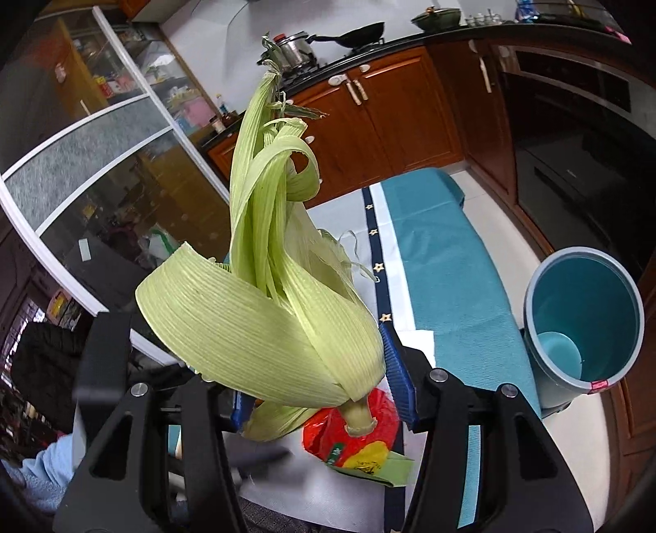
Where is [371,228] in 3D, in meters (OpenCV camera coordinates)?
(0.087, -0.067, 0.461)

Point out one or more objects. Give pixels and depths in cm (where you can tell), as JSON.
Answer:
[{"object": "corn husk", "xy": [262, 311], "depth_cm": 7.7}, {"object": "blue bin", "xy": [584, 323]}]

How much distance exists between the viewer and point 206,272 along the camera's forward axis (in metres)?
0.072

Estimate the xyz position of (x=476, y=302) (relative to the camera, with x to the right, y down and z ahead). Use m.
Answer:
(0.185, 0.045, 0.267)

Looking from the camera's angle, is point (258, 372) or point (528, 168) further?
point (528, 168)

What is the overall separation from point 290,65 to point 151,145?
834 mm

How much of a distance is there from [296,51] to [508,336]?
4.867 ft

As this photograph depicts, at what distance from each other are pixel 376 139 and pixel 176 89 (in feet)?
4.327

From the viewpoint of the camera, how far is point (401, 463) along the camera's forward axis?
0.184 m

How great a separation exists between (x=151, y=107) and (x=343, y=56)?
107.6cm

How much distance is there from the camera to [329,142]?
1152 millimetres

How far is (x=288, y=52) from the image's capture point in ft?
3.229

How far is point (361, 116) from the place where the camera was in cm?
104.9

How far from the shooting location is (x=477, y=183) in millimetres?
1099

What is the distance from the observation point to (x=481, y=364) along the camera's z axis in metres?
0.216

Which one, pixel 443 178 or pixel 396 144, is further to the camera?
pixel 396 144

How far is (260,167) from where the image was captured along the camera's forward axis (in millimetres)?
82

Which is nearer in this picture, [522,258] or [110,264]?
[522,258]
